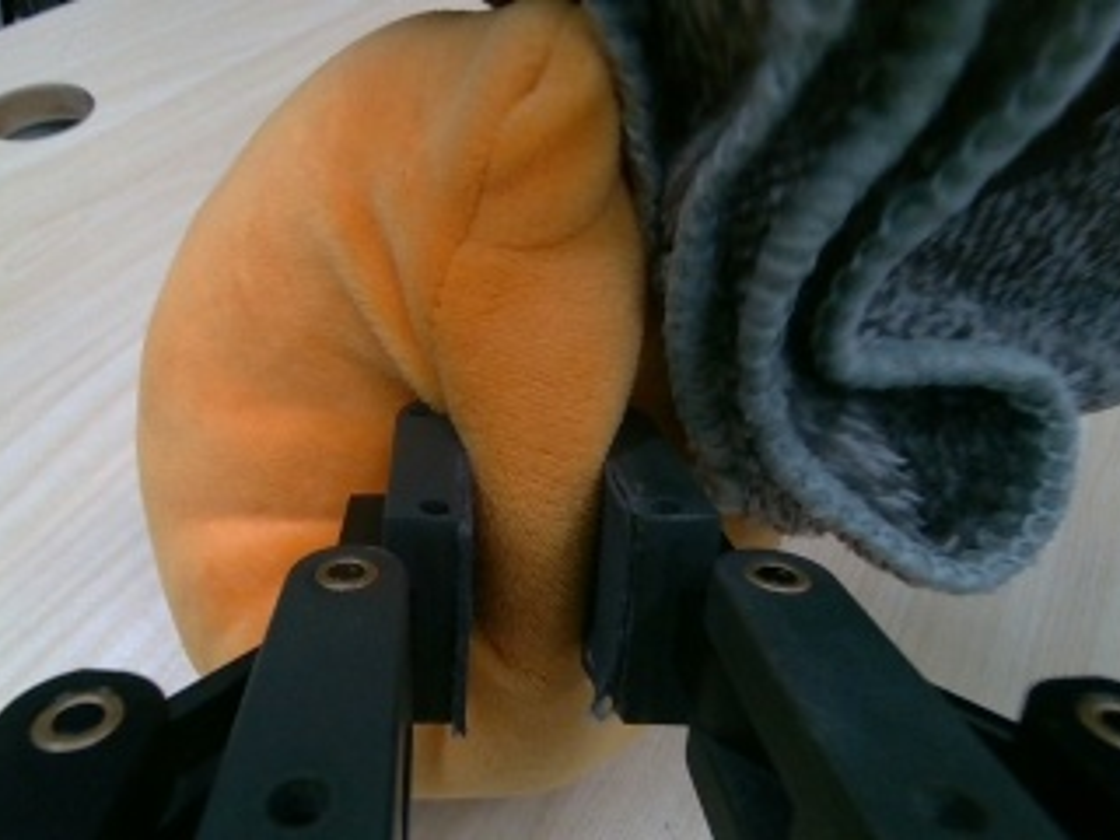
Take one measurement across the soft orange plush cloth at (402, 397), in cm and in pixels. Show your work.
True size ≈ 7.6 cm
Opposite edges: (141, 397), (659, 397)
Size in pixels = 659 - 141 = 518 px
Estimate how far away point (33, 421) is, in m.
0.23
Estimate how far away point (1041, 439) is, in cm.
9.2
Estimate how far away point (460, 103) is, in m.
0.08
